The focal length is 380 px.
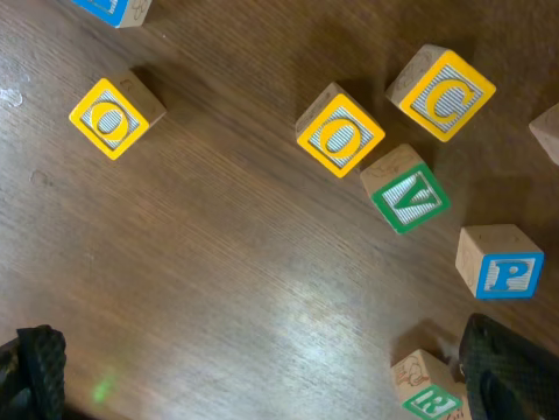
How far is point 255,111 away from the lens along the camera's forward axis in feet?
0.67

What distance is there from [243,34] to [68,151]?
12.5 centimetres

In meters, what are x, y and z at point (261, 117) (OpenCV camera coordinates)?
(-0.010, -0.051, 0.207)

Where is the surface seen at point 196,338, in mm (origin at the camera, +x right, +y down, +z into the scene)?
(-64, 99, 287)

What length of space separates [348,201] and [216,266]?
0.322 ft

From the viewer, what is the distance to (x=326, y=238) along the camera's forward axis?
241mm

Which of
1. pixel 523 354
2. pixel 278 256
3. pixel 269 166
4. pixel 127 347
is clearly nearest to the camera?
pixel 523 354

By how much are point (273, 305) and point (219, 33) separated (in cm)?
17.7

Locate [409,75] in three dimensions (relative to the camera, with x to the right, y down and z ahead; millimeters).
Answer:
(59, -62, 179)

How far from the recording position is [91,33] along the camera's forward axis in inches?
7.41

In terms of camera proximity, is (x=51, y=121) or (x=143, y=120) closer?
(x=143, y=120)

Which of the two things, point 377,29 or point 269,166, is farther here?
point 269,166

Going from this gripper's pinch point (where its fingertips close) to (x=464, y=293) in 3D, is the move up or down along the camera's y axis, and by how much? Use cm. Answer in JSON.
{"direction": "down", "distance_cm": 2.1}

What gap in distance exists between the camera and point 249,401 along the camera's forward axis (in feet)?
1.05

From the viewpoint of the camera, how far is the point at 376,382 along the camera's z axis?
0.30 metres

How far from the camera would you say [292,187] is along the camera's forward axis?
8.87 inches

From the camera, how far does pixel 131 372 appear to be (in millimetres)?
310

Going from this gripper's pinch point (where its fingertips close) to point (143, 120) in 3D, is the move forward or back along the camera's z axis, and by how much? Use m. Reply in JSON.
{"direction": "forward", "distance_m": 0.084}

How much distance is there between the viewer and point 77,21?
0.19 metres

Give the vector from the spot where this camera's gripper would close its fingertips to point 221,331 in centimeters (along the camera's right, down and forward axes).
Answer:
(-3.5, 5.8, 18.8)

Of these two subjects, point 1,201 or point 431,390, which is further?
point 431,390

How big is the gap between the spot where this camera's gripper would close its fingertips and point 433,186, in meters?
0.13

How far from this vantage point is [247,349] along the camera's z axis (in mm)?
290

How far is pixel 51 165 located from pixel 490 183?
0.26 metres

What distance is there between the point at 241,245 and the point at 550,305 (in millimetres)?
205

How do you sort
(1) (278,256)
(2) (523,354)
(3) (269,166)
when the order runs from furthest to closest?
(1) (278,256), (3) (269,166), (2) (523,354)

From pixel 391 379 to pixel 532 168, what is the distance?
182 millimetres
